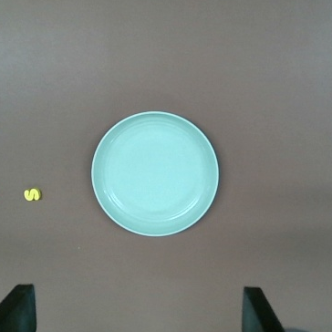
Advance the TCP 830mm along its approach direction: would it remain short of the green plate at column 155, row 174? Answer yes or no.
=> no
